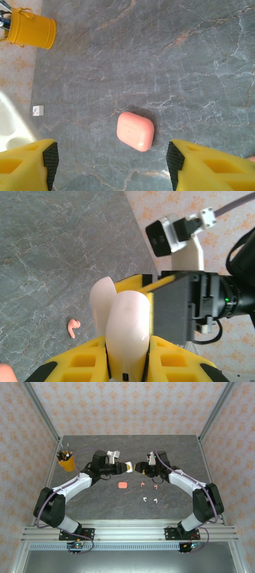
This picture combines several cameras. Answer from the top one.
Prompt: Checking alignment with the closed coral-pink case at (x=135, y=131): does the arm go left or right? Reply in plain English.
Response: For the closed coral-pink case at (x=135, y=131), it's right.

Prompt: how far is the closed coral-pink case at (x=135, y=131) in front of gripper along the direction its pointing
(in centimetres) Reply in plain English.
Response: 11.4 cm in the pointing direction.

